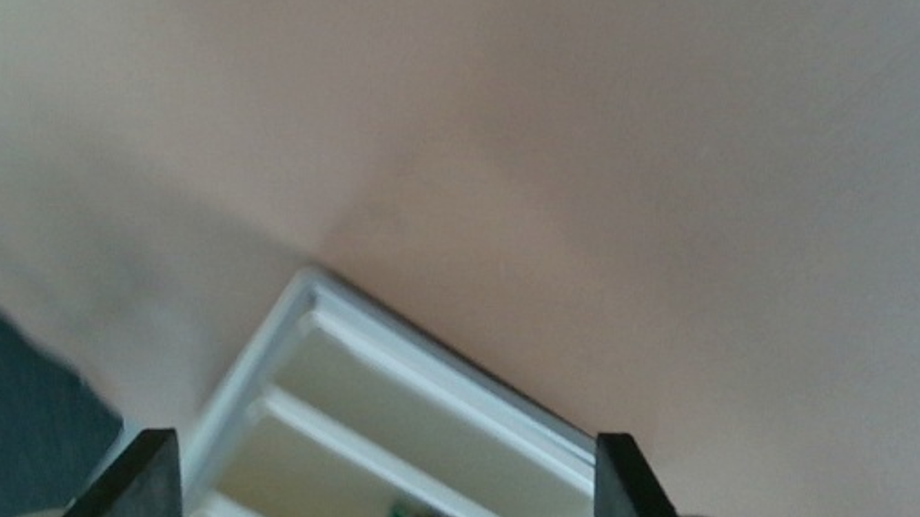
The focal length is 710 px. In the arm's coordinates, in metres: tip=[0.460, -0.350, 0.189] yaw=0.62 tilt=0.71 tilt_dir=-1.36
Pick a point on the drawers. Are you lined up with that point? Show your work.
Drawers: at (388, 463)
Spot straight below the gripper: (548, 57)
Error right in the picture ~ -0.060 m
Error up in the picture ~ -0.240 m
Picture right, in the arm's axes = (cos(yaw), sin(yaw)) = (cos(0.62), sin(0.62)) = (0.814, 0.581)
Picture up, in the arm's axes = (-sin(yaw), cos(yaw)) = (-0.581, 0.814)
Move = error right * picture right + error up * picture up = -0.060 * (0.814, 0.581) + (-0.240) * (-0.581, 0.814) = (0.091, -0.230) m
Goal = tip + move = (0.460, -0.350) + (0.091, -0.230) = (0.551, -0.580) m
Distance to move = sqrt(0.091**2 + (-0.230)**2) = 0.247 m
Lined up (within 0.02 m)? 0.247 >= 0.02, so no
